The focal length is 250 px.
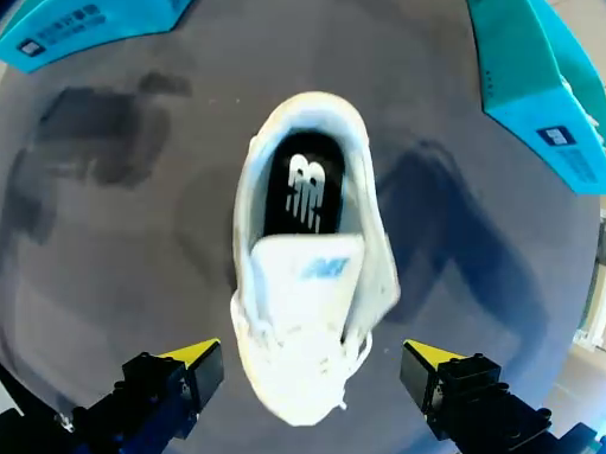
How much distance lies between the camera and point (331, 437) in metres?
0.258

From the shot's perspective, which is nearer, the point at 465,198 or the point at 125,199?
the point at 125,199

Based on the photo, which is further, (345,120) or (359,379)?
(359,379)

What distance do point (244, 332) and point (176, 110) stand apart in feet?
0.726

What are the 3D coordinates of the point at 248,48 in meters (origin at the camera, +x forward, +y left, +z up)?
(0.214, 0.060, 0.194)

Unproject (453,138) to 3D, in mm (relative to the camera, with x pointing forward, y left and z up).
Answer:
(247, -177, 112)

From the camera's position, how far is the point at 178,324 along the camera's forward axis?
0.225m

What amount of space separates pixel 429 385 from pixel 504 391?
2.9cm

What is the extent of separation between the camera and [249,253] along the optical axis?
0.445ft

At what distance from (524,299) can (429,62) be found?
1.301 ft

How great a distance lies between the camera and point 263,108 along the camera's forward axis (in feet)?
0.728

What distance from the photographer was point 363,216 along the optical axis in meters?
0.153

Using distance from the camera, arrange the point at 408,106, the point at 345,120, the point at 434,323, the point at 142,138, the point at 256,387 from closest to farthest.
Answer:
1. the point at 345,120
2. the point at 256,387
3. the point at 142,138
4. the point at 408,106
5. the point at 434,323

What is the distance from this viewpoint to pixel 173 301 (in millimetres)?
224

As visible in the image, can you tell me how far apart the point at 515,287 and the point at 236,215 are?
0.406 meters

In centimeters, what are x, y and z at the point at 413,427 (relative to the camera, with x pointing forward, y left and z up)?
(27.5, -17.7, -31.7)

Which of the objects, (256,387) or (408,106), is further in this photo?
(408,106)

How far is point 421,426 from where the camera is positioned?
0.910ft

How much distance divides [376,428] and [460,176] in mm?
367

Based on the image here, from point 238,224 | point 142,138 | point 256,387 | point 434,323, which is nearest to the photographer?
point 238,224

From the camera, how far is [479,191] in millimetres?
256

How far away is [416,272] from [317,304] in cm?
16.1

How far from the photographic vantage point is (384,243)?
0.140 metres
